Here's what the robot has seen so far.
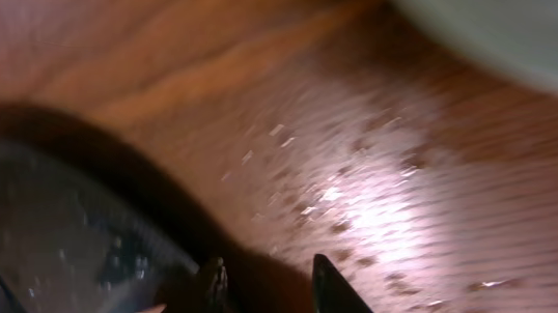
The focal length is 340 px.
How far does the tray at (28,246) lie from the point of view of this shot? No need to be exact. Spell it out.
twenty-seven centimetres
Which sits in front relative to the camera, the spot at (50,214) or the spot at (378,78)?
the spot at (378,78)
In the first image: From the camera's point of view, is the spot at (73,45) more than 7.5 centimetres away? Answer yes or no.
yes
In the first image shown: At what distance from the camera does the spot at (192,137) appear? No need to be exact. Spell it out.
seventeen centimetres
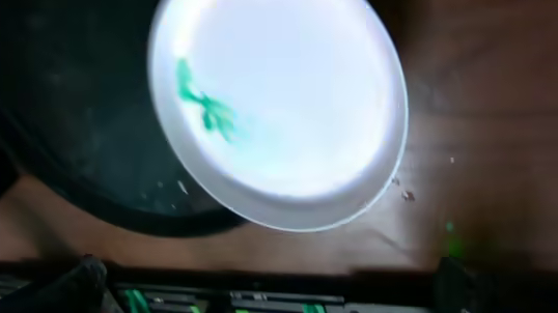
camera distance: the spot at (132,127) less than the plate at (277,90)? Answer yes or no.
no
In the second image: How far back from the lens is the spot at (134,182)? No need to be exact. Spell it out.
thirty-four centimetres
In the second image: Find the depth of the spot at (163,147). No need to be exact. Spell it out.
thirty-one centimetres
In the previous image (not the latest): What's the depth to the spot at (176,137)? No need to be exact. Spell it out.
eighteen centimetres
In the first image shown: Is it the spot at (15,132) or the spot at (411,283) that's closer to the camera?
the spot at (411,283)
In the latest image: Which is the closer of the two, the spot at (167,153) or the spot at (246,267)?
the spot at (167,153)
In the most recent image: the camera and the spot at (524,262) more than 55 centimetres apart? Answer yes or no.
no
